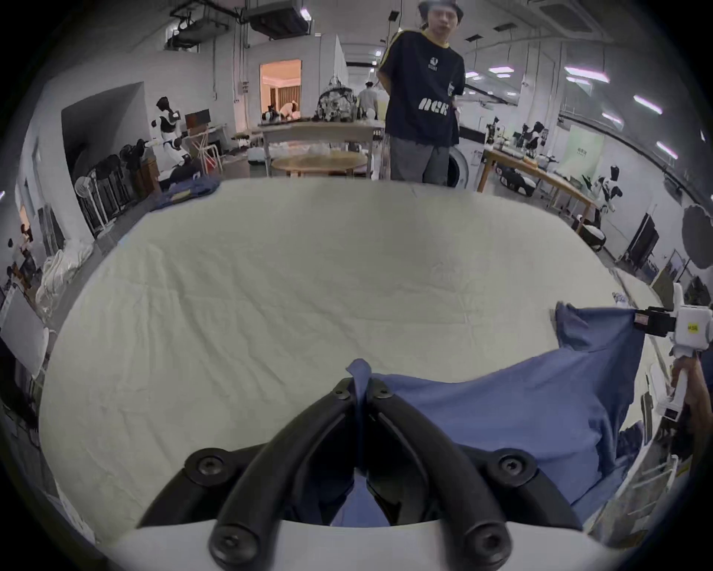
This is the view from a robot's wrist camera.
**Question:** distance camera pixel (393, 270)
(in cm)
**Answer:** It's about 38.7 cm away.

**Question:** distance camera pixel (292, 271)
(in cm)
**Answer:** It's about 36.2 cm away.

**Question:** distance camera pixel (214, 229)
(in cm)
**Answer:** It's about 44.0 cm away.

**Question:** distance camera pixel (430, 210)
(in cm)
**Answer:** It's about 58.8 cm away.

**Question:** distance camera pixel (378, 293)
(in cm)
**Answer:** It's about 34.6 cm away.

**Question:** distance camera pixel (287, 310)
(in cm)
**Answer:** It's about 30.6 cm away.

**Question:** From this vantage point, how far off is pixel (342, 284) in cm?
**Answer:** 35.2 cm from the camera.

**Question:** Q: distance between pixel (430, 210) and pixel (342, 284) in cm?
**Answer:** Estimated: 40.8 cm.

